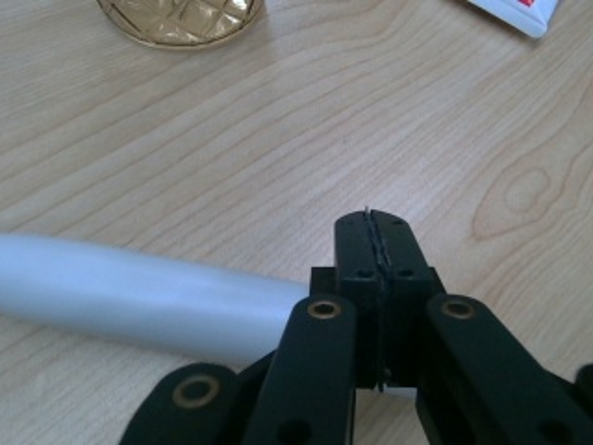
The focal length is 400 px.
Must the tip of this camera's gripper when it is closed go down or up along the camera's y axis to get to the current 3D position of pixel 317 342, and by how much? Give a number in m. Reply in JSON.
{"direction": "down", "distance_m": 0.017}

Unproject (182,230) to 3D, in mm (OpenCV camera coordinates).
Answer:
(-38, 3, 138)

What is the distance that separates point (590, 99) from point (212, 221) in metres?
0.171

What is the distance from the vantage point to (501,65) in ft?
0.574

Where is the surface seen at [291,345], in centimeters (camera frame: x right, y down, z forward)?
(-0.1, 1.9, 6.3)

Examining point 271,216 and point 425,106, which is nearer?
point 271,216

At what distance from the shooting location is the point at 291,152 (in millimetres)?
152

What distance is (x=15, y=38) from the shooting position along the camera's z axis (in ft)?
0.562

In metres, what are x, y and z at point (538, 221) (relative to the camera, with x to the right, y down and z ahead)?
(0.090, 0.000, 0.142)

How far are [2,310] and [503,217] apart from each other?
0.536 feet

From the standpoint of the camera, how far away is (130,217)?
13.9 centimetres

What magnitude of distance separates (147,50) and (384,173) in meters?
0.111

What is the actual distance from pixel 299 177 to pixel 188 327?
0.234 feet

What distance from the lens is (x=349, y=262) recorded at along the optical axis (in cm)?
8.4

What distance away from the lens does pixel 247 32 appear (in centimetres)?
17.7

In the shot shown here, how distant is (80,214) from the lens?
0.140 meters

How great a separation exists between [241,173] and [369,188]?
0.154 ft

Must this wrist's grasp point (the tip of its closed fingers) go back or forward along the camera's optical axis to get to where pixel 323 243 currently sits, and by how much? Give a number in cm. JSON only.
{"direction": "forward", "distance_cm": 2.6}

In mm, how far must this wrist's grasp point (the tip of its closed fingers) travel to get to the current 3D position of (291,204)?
39

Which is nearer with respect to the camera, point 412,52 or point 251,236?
point 251,236

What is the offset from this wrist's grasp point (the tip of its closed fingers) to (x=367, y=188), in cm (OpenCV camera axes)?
(0.8, -1.5, 3.6)

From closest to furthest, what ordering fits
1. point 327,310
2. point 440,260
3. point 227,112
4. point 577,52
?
point 327,310
point 440,260
point 227,112
point 577,52

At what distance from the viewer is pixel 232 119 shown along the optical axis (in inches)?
6.20

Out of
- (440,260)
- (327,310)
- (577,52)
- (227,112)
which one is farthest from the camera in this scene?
(577,52)

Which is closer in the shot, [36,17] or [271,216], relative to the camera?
[271,216]

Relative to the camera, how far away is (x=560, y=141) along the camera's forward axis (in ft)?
0.518

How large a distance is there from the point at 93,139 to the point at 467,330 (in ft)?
0.468
